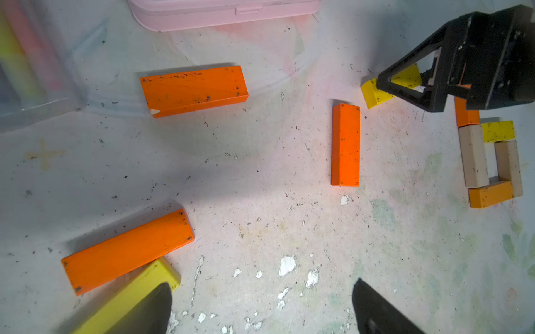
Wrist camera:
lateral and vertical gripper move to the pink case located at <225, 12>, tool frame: 1.3 inches to the left, 5.4 inches up
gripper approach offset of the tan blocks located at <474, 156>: 7.9 inches
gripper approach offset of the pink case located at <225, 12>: 6.1 inches
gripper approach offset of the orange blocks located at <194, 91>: 4.7 inches
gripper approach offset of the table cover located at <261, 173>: 4.5 inches
